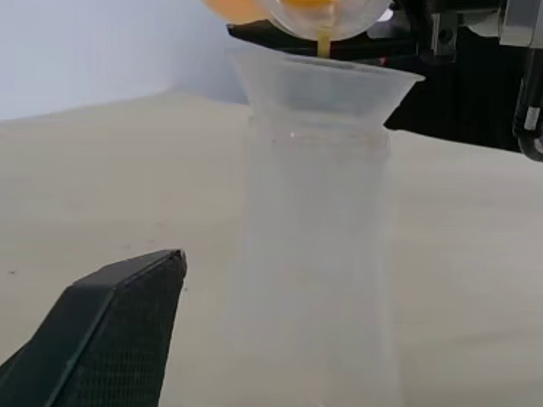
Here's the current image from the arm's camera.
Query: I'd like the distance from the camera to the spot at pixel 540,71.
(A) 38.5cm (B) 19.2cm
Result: B
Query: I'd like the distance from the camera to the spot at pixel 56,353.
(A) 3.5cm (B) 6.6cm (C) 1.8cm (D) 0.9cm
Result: B
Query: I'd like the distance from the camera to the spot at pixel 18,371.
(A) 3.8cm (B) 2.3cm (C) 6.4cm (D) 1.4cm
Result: C
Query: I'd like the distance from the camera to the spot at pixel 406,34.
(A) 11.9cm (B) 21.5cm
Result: B
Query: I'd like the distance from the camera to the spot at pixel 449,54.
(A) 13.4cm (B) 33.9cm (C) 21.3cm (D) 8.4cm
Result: C
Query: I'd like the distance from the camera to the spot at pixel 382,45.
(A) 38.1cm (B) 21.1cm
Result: B
